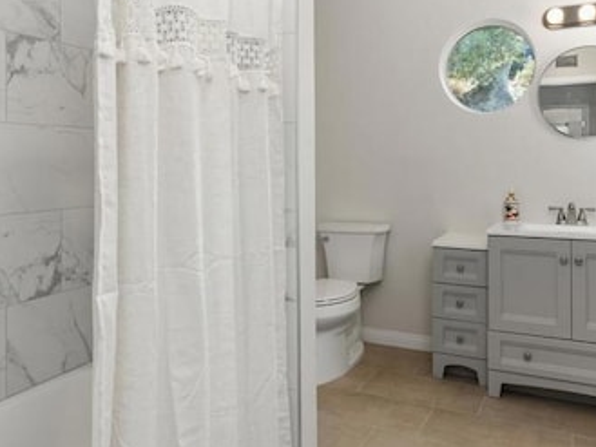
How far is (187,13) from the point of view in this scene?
1.18 m

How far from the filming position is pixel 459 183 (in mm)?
2880

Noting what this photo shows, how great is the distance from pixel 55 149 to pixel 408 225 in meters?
2.03

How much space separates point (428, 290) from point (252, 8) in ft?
7.11

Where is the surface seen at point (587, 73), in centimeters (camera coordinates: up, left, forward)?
(83, -160, 247)

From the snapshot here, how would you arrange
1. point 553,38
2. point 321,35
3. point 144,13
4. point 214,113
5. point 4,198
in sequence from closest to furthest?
point 144,13 < point 214,113 < point 4,198 < point 553,38 < point 321,35

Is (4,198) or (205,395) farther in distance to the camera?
(4,198)

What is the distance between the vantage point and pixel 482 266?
254cm

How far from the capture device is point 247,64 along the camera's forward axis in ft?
4.68

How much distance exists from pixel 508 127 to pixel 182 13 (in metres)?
2.15

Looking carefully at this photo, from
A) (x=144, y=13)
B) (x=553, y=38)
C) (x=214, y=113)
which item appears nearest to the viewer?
(x=144, y=13)

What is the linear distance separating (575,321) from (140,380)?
6.46ft

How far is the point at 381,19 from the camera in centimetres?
298

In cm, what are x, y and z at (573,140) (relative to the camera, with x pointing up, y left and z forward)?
(46, -153, 254)

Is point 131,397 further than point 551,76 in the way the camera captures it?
No

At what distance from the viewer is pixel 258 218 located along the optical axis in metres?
1.50

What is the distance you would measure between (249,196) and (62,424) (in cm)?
100

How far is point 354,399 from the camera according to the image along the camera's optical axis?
2.55m

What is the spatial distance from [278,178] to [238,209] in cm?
19

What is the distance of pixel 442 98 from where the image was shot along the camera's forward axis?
9.37 ft

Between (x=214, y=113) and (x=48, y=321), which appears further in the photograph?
(x=48, y=321)

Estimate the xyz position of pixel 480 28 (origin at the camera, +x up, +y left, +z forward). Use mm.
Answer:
(1176, -1103, 2719)

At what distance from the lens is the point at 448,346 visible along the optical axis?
2.68 m
